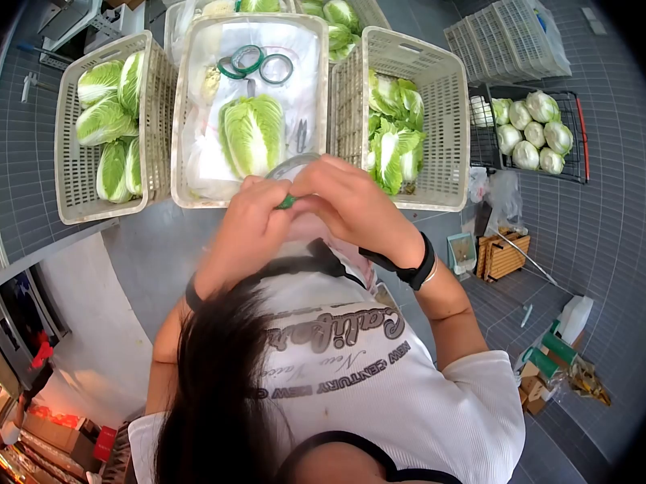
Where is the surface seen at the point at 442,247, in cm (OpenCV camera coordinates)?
(92.4, 3.7, 176.9)

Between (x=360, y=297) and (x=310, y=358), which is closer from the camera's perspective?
(x=310, y=358)

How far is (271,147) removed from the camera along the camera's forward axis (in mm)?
565

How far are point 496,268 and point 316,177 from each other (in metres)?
2.04

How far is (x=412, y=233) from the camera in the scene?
0.847ft

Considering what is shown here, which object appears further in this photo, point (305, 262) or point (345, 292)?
point (305, 262)

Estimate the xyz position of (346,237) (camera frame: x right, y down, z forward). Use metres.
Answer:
(0.024, -0.004, 0.246)

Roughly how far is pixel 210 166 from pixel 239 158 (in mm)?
127

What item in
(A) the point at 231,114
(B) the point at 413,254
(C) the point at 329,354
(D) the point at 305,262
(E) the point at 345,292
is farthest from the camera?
(A) the point at 231,114

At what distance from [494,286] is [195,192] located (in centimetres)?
217.9

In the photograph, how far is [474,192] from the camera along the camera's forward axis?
163.8 cm

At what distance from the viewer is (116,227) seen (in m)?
1.14

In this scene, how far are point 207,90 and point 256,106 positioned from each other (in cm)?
18.5

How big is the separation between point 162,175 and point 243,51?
490 mm

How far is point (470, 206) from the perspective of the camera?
170.7 cm

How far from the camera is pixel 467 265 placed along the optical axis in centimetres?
172.1

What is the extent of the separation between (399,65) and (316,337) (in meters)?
1.09

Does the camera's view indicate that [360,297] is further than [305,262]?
No

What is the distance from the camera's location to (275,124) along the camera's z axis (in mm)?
557

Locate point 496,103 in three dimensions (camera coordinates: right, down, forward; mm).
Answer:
(869, -676, 850)

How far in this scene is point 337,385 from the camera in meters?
0.17

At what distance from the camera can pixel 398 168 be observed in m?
1.02

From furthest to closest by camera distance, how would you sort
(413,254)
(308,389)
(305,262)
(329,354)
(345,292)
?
1. (305,262)
2. (345,292)
3. (413,254)
4. (329,354)
5. (308,389)
